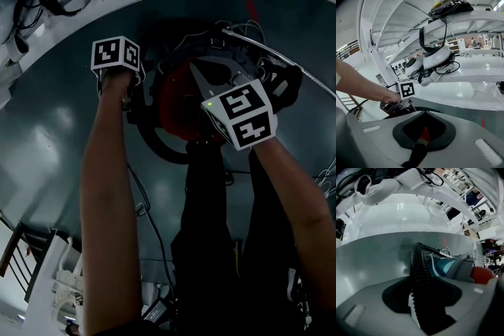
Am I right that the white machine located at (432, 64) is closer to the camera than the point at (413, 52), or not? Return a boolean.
true

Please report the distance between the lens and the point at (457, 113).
38.4 centimetres

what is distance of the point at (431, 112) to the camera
9.5 centimetres

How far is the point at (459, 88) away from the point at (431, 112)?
92.0 centimetres

